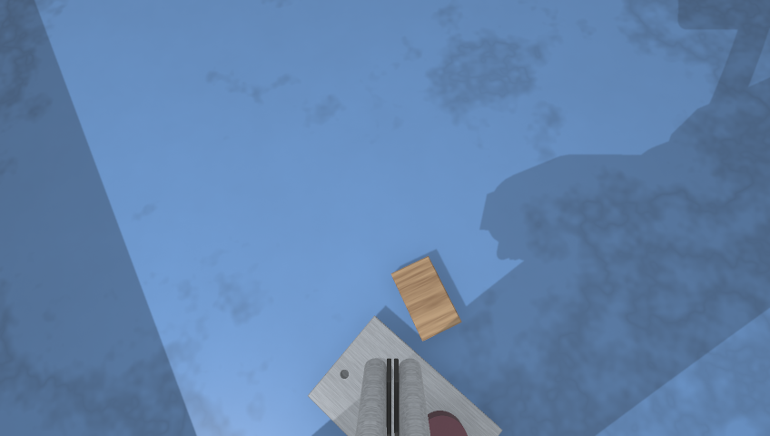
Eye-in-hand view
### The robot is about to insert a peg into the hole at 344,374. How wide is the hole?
0.2 inches

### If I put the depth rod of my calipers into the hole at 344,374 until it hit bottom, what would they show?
0.4 inches

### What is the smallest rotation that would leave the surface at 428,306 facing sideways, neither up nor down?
90 degrees

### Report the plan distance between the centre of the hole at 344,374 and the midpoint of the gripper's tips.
1.4 inches

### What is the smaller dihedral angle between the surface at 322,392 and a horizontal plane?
0 degrees

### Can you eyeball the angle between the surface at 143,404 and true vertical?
90 degrees

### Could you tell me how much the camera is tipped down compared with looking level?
74 degrees

